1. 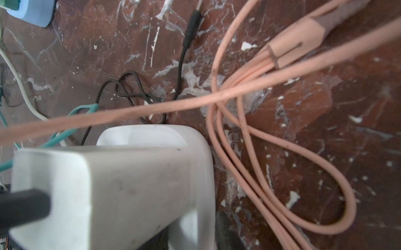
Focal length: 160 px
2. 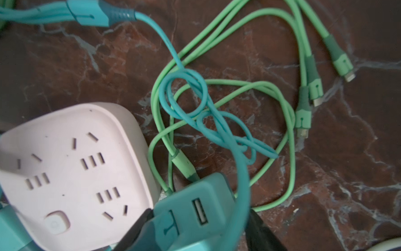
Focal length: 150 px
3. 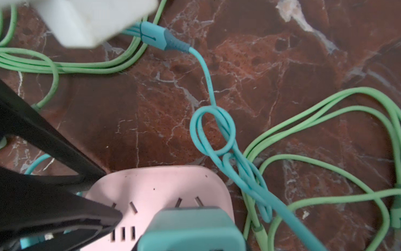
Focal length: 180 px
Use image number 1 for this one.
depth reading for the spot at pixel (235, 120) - 10.3 cm.
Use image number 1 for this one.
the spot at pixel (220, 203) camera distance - 11.3 cm.
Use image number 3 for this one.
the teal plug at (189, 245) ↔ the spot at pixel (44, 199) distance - 5.4 cm.
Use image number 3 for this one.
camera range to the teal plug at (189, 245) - 6.4 cm.
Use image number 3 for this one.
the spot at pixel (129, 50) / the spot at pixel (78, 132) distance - 7.7 cm.
